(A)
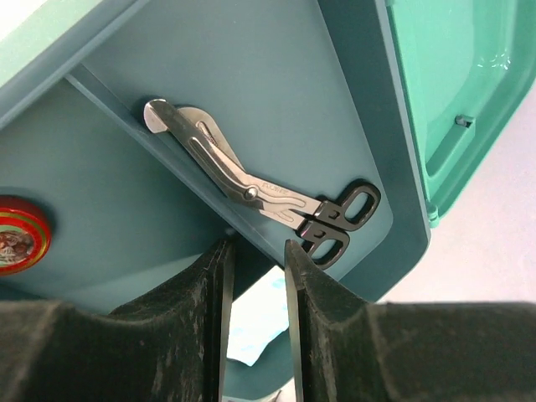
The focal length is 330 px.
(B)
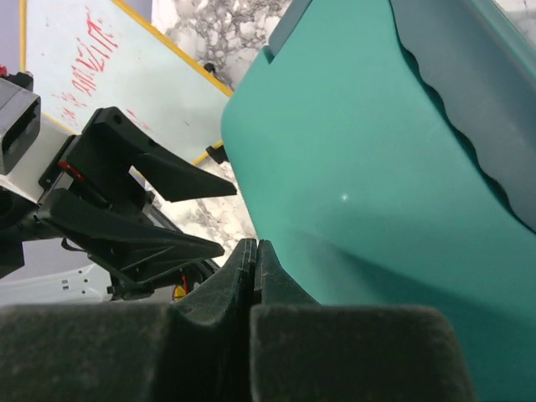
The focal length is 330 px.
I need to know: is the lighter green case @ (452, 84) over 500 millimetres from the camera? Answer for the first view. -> No.
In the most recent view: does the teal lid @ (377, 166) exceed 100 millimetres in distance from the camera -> Yes.
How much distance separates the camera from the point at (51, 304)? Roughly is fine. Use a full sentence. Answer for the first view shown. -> The camera is separated from the point at (51, 304) by 34 millimetres.
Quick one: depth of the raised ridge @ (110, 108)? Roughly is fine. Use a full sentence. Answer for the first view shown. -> The camera sees the raised ridge @ (110, 108) at a depth of 87 millimetres.
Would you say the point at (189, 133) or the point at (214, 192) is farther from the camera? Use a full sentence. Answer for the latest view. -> Of the two, the point at (189, 133) and the point at (214, 192), the farther is the point at (189, 133).
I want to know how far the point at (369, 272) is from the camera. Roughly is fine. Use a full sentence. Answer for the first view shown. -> The point at (369, 272) has a depth from the camera of 227 millimetres.
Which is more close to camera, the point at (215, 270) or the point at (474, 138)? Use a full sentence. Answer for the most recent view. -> Of the point at (215, 270) and the point at (474, 138), the camera is closer to the point at (474, 138).
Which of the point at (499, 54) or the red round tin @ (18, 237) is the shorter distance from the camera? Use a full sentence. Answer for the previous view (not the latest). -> In the comparison between the point at (499, 54) and the red round tin @ (18, 237), the closer to the camera is the red round tin @ (18, 237).
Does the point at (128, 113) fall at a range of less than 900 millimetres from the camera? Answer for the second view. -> Yes.
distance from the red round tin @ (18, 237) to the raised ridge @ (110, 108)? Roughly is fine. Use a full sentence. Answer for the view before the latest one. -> The estimated distance from the raised ridge @ (110, 108) to the red round tin @ (18, 237) is 49 millimetres.
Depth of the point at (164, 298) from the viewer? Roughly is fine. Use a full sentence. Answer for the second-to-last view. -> From where the picture was taken, the point at (164, 298) is about 81 millimetres away.
